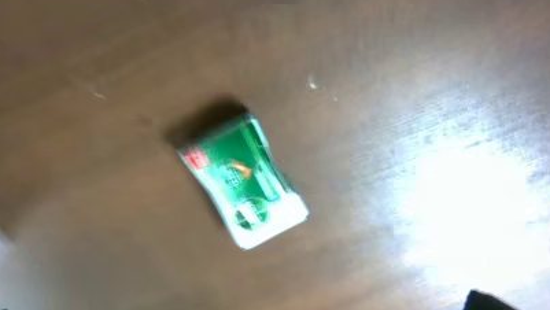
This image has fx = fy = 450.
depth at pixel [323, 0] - 12 inches.
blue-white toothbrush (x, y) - Not visible.
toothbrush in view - No.
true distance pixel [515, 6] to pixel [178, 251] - 12 inches.
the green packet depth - 12 inches.
